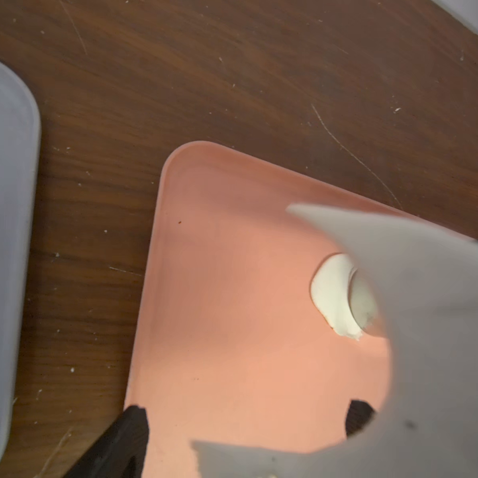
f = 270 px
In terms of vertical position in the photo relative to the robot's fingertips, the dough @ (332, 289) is further up.
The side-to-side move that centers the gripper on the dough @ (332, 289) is 3.4 inches right.
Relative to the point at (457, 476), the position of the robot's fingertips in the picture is higher.
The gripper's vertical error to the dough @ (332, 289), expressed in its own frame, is 1.7 inches down.
